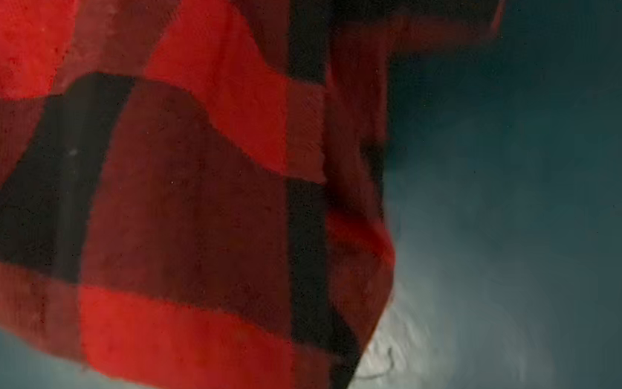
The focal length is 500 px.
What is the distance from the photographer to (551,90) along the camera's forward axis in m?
0.178

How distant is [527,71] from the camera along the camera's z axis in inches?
6.97

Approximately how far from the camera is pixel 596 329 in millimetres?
195

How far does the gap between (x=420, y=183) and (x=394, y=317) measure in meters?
0.049

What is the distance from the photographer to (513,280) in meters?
0.195

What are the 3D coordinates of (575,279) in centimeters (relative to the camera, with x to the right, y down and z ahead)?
(9.2, 2.6, 19.2)

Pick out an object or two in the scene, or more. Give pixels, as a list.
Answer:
- cloth (94,44)

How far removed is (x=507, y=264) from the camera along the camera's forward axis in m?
0.194

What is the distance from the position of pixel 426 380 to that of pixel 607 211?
0.284 feet

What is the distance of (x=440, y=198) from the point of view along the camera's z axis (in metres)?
0.191

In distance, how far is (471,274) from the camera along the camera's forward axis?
196 mm

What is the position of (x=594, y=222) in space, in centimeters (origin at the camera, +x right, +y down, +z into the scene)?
(9.8, 0.7, 18.6)

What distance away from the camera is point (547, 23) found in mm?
173
